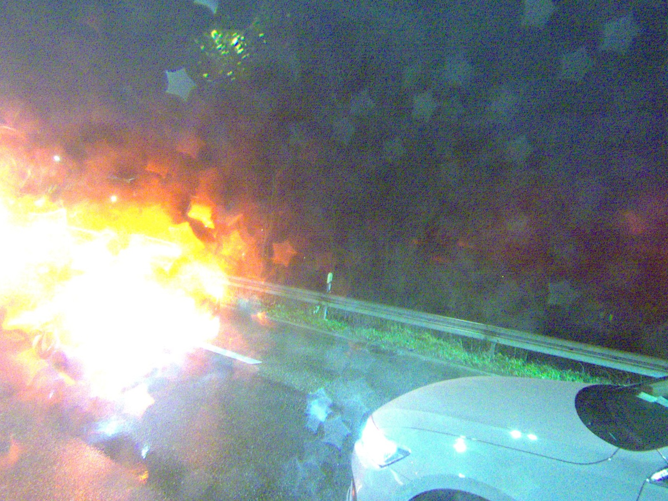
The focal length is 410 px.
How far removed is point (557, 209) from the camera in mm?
25454

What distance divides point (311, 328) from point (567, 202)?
22.3m

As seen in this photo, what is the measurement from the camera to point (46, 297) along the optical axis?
16.3 feet

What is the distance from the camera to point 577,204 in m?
25.4

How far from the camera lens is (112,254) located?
4.52 metres

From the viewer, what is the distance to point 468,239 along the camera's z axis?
14.3m

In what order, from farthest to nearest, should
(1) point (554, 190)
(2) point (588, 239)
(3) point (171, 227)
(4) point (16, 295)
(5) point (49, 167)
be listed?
(5) point (49, 167)
(2) point (588, 239)
(3) point (171, 227)
(1) point (554, 190)
(4) point (16, 295)

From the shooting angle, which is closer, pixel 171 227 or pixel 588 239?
pixel 171 227

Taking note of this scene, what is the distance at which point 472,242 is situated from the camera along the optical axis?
13.2 meters

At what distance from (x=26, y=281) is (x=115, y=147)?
116ft

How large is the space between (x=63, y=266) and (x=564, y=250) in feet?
81.6

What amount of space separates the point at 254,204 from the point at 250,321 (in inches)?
306

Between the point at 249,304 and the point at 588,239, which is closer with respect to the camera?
the point at 249,304

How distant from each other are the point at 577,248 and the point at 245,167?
1881 centimetres

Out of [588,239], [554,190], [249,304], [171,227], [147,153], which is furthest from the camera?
[147,153]

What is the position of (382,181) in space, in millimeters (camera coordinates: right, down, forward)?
(1630, -2212, 13813)

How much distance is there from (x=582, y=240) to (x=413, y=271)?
1386 cm

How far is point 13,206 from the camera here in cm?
4347

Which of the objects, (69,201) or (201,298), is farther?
(69,201)

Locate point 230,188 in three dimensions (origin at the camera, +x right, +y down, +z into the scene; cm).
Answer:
(-445, -256, 1800)

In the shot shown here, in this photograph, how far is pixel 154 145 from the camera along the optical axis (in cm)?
4074

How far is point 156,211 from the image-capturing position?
73.3 ft

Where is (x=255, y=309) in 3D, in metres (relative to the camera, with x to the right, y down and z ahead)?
(-2.04, 1.48, 10.81)
